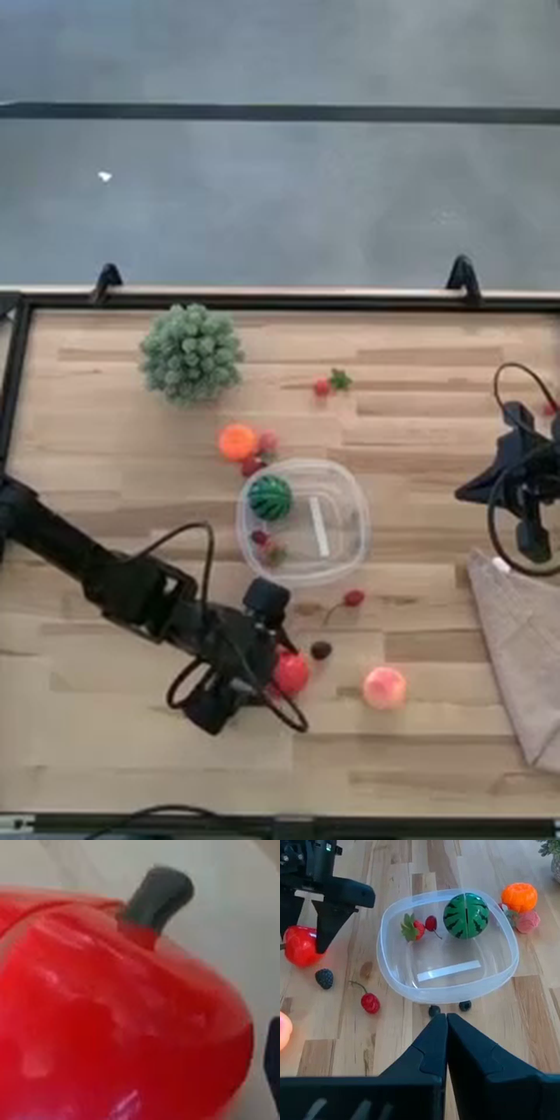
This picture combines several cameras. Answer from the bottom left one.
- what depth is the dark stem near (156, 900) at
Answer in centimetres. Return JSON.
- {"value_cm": 9.4}
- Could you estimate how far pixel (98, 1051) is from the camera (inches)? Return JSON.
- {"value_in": 3.1}
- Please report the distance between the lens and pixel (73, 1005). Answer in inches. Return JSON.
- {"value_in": 3.1}
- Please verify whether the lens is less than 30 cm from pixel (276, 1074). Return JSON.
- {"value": true}
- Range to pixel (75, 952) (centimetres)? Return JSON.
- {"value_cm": 8.2}
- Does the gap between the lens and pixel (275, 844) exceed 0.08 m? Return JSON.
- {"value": true}
